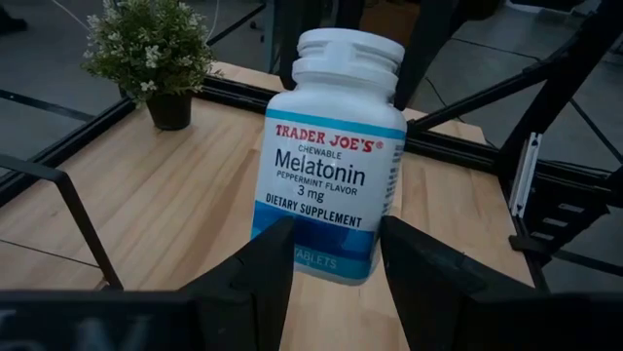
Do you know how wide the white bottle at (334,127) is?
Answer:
1.9 inches
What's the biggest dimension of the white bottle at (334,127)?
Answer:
3.2 inches
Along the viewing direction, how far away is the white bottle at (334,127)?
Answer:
4.0 inches
